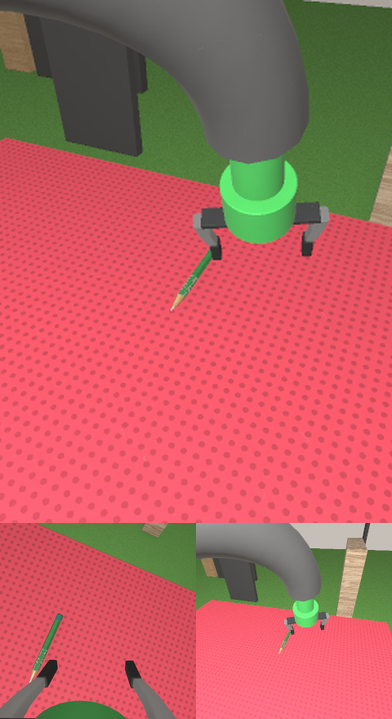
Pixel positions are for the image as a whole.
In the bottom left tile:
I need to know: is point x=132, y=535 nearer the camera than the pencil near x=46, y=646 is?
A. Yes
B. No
B
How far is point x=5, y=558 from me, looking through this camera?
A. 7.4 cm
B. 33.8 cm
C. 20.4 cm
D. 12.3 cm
C
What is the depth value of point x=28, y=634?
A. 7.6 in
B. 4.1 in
A
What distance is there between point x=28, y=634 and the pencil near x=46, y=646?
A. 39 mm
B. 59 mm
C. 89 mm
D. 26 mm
A
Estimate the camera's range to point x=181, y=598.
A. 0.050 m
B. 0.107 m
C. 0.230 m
C
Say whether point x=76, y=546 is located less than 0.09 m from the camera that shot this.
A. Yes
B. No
B
